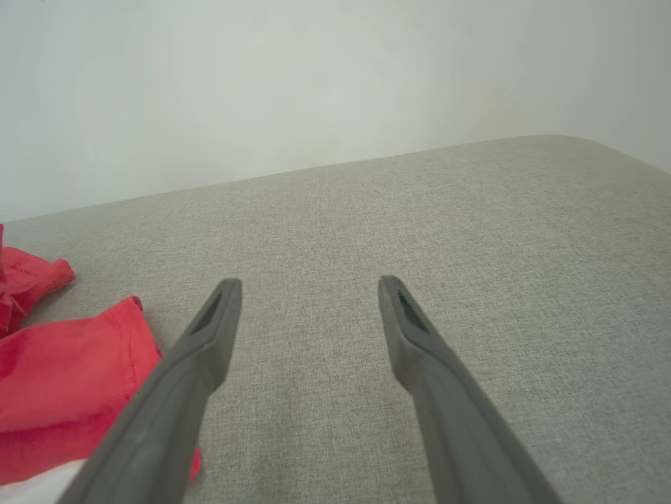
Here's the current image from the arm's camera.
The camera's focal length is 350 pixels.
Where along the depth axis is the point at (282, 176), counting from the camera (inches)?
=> Estimated at 16.4 in.
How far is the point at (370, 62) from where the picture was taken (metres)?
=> The point at (370, 62) sits about 0.533 m away.
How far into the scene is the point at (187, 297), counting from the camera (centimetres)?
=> I'd estimate 22.8 cm.
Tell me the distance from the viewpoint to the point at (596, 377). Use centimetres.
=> Roughly 15.8 cm from the viewpoint.
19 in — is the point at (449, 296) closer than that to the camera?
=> yes
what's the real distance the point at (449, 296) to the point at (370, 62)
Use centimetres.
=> That's roughly 45.0 cm.
